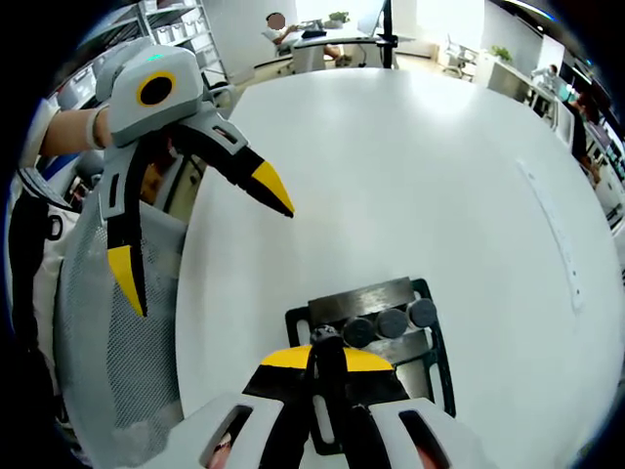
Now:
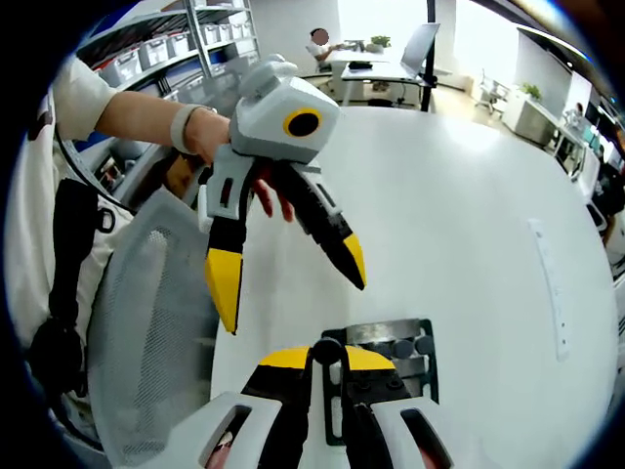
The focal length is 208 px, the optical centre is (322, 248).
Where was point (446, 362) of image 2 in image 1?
[454, 332]
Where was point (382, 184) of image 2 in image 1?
[344, 135]
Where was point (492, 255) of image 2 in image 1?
[486, 198]
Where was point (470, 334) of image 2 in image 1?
[477, 293]
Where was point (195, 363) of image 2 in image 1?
[165, 370]
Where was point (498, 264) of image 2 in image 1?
[494, 207]
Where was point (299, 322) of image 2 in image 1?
[259, 305]
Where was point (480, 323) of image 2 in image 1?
[487, 278]
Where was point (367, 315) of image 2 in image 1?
[342, 284]
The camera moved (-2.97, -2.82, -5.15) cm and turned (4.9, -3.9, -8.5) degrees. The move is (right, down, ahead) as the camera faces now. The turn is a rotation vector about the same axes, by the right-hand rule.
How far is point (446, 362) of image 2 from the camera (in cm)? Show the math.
Same point in image 1: (454, 332)
Lens distortion: too large to triangulate
Estimated depth ≈ 19.7 cm
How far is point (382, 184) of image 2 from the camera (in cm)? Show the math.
Same point in image 1: (344, 135)
Lens distortion: too large to triangulate
Estimated depth ≈ 35.0 cm
